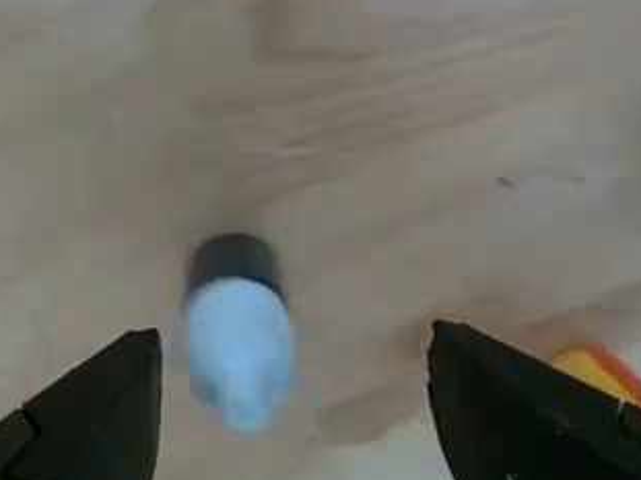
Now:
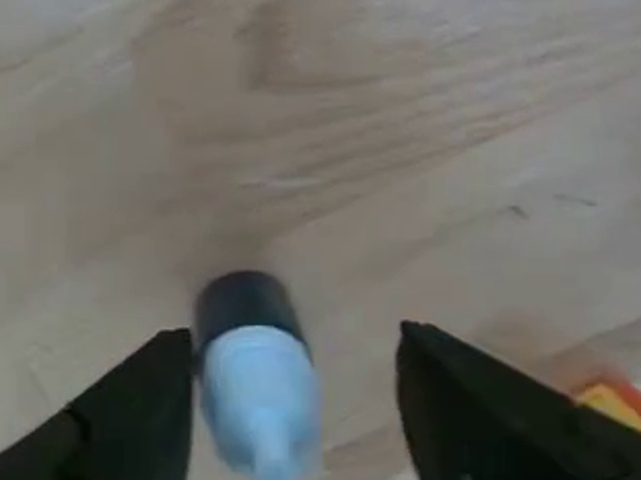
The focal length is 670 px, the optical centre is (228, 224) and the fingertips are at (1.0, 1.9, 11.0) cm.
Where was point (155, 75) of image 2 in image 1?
[165, 47]
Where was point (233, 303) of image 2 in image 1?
[220, 263]
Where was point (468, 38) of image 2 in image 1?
[463, 17]
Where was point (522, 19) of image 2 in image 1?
[514, 0]
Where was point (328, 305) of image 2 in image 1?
[319, 270]
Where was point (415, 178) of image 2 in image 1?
[410, 150]
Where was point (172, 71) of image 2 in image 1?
[181, 43]
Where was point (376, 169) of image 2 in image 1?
[371, 141]
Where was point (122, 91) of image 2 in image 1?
[133, 62]
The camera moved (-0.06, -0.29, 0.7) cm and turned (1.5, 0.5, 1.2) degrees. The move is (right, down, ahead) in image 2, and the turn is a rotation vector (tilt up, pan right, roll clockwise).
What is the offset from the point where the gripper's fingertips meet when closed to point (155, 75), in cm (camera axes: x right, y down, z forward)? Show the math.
In image 1: (165, 47)
Lens distortion: small
With the camera's turn undone = (165, 47) rotated by (-1.5, -0.5, -1.2) degrees = (156, 67)
Disparity in y = 67 - 75 = -8 px, too small to triangulate
Depth by eye ≈ 11.2 cm
Right of the camera = (x - centre x) · depth / focal length = (155 - 228) · 11.2 / 670 = -1.2 cm
Down from the camera = (y - centre y) · depth / focal length = (75 - 224) · 11.2 / 670 = -2.5 cm
From the fingertips = (right, down, depth) - fingertips = (-1.2, -2.5, 11.2) - (1.0, 1.9, 11.0) = (-2.2, -4.4, 0.2) cm
Between the fingers? no
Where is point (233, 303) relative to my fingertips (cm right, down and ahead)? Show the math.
In image 1: (220, 263)
Lens distortion: small
With the camera's turn undone = (220, 263) rotated by (-1.5, -0.5, -1.2) degrees = (215, 281)
Disparity in y = 281 - 303 = -22 px
Pixels from centre = 281 - 224 = 57 px
Depth = (focal length · move down - pixels from centre · move ahead) / disparity = (670 · (-0.29) - 57 · 0.7) / (-22) = (-194.3 - 39.9) / (-22) = -234.2 / (-22) = 10.6 cm
Right of the camera = (x - centre x) · depth / focal length = (233 - 228) · 10.6 / 670 = 0.1 cm
Down from the camera = (y - centre y) · depth / focal length = (303 - 224) · 10.6 / 670 = 1.2 cm
From the fingertips = (right, down, depth) - fingertips = (0.1, 1.2, 10.6) - (1.0, 1.9, 11.0) = (-0.9, -0.7, -0.4) cm
Between the fingers? yes
